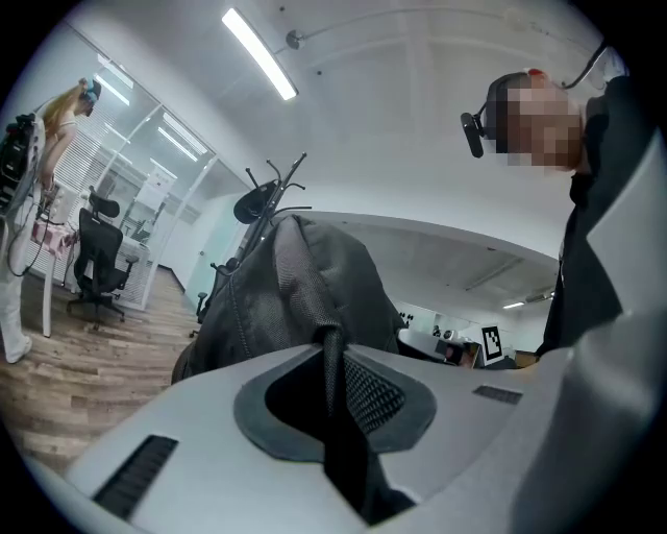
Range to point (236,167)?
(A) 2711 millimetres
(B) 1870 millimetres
B
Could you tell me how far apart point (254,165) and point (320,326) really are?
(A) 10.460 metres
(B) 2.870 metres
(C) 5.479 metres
B
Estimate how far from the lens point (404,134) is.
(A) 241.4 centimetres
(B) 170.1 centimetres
B
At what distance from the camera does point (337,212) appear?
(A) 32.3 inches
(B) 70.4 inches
B
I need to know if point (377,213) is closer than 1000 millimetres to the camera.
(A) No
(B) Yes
A
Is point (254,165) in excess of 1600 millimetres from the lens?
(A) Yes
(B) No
A
